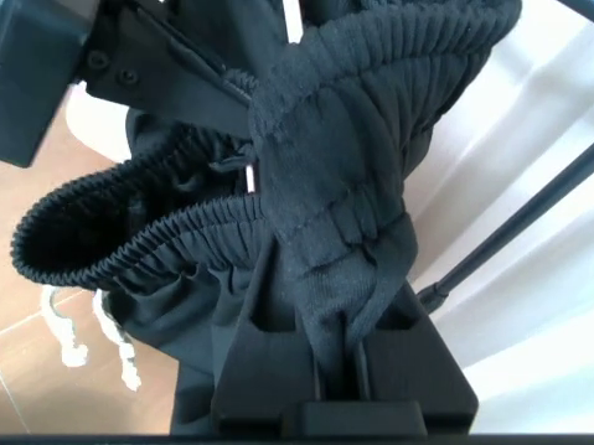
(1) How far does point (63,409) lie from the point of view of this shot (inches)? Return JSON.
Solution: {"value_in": 39.9}
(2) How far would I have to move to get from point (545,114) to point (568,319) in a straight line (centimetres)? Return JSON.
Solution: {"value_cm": 36.9}
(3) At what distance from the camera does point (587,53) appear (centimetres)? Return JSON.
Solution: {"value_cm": 55.3}
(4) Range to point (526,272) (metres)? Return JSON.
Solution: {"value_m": 0.773}
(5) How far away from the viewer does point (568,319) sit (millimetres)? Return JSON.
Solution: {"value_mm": 717}
